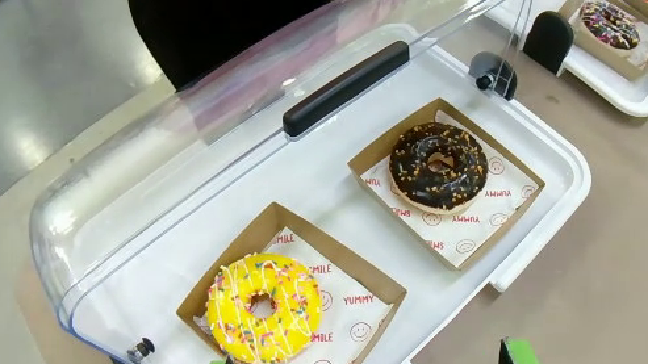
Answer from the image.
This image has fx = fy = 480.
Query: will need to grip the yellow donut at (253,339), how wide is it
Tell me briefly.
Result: About 9.1 centimeters across.
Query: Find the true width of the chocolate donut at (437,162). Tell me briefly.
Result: The chocolate donut at (437,162): about 9.1 centimeters.
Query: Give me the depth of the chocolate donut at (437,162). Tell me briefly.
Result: 43.7 centimeters.
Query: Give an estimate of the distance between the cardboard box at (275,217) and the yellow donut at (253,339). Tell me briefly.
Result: About 11.2 centimeters.
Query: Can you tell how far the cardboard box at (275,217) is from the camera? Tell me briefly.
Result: Looks like 41.3 centimeters.
